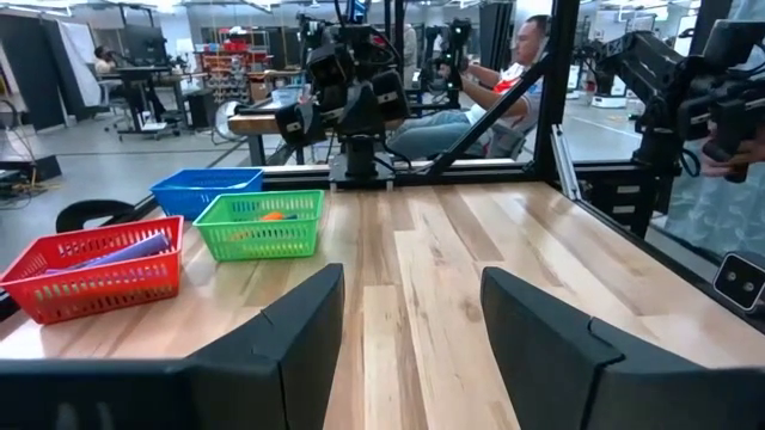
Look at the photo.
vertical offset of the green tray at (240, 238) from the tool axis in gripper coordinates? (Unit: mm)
127 mm down.
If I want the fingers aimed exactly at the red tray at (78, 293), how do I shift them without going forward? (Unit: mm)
311 mm to the left, then 140 mm down.
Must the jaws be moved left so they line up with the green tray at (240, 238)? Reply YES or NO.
YES.
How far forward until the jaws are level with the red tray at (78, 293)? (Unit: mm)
Roughly 230 mm.
